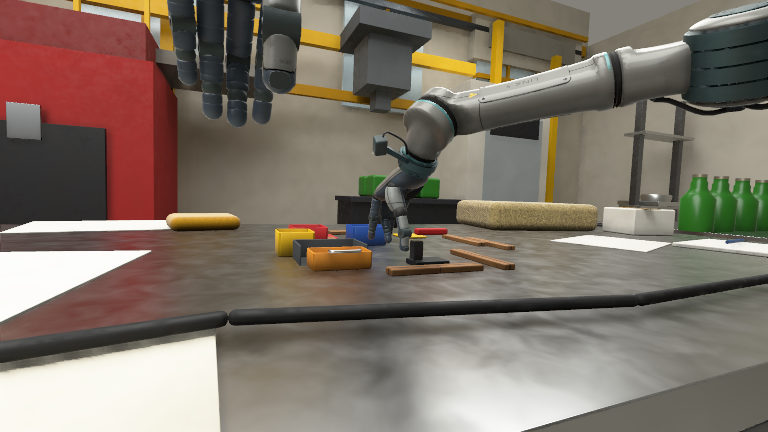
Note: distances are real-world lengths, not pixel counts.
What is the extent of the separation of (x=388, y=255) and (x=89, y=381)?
63.5cm

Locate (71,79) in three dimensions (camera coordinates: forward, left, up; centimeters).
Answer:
(213.3, 187.0, 81.7)

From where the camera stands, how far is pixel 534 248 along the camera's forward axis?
106.0 centimetres

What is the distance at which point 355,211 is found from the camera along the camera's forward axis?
273.9 cm

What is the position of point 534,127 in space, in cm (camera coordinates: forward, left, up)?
(355.1, -149.9, 88.1)

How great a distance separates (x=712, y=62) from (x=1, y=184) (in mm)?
3006

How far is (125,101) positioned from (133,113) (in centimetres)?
8.1

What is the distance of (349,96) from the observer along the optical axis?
366.6 centimetres

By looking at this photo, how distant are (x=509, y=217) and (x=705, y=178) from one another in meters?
1.29

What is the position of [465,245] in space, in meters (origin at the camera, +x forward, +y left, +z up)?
(1.073, -0.245, -0.089)

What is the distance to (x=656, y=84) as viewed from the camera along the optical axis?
0.39 metres

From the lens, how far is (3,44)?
2.01 meters

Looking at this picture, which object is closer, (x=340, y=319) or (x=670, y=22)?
(x=340, y=319)

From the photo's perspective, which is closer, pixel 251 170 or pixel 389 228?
pixel 389 228

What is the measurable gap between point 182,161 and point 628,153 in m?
5.57

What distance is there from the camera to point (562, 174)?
5.51m

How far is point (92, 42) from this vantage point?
2.20m

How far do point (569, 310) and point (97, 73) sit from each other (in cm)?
280.8

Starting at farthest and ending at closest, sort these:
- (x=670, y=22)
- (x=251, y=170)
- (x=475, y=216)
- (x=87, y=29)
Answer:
(x=670, y=22) → (x=251, y=170) → (x=87, y=29) → (x=475, y=216)

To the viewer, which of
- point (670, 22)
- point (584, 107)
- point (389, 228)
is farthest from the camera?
point (670, 22)

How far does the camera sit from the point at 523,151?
3528 mm

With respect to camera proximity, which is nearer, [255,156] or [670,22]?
[255,156]

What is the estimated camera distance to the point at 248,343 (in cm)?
33.7
